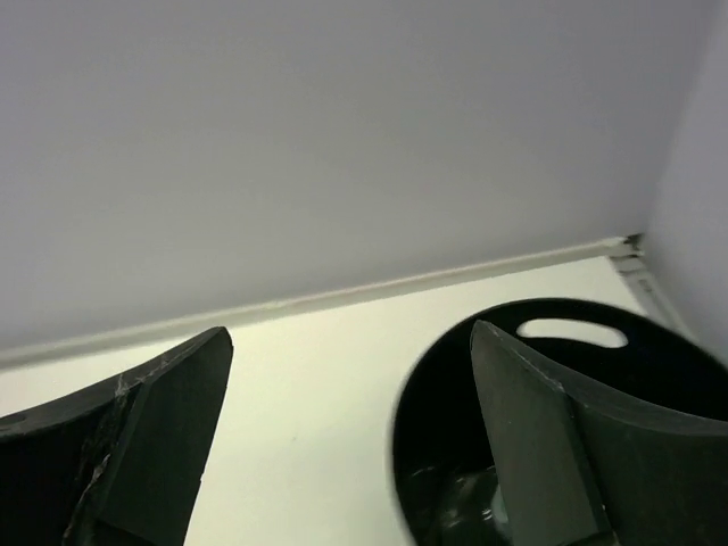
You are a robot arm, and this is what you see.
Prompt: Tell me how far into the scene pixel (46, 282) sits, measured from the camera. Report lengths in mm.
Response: 632 mm

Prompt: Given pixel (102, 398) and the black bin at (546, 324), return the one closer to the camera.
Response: Pixel (102, 398)

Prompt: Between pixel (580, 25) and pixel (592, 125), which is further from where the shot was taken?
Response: Pixel (592, 125)

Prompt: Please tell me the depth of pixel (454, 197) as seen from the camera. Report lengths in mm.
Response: 572 mm

